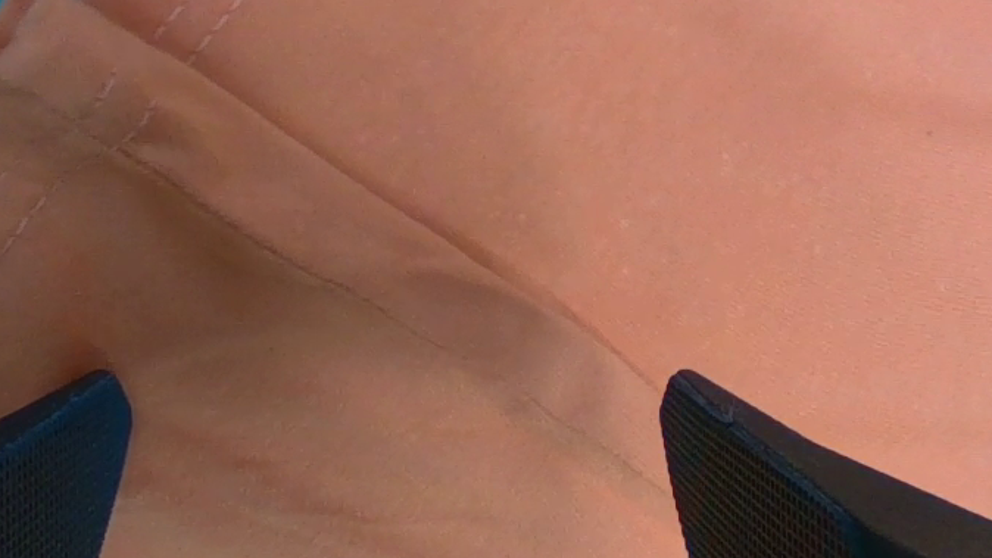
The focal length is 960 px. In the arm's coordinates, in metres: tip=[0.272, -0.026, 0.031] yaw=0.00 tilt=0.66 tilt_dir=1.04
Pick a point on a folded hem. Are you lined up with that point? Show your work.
Folded hem: at (364, 309)
Going straight down, the gripper lands at: (365, 367)
Gap right in the image ~ 0.000 m
Gap up in the image ~ 0.010 m
Image right, in the arm's axes = (cos(yaw), sin(yaw)) = (cos(0.00), sin(0.00)) = (1.000, 0.000)
Image up, in the arm's axes = (-sin(yaw), cos(yaw)) = (0.000, 1.000)
Move = gap right * image right + gap up * image up = 0.000 * (1.000, 0.000) + 0.010 * (0.000, 1.000) = (0.000, 0.010) m
New position = tip + move = (0.272, -0.026) + (0.000, 0.010) = (0.272, -0.016) m
Length of the move = sqrt(0.000**2 + 0.010**2) = 0.010 m
Lined up (within 0.02 m)? 0.010 < 0.02, so yes
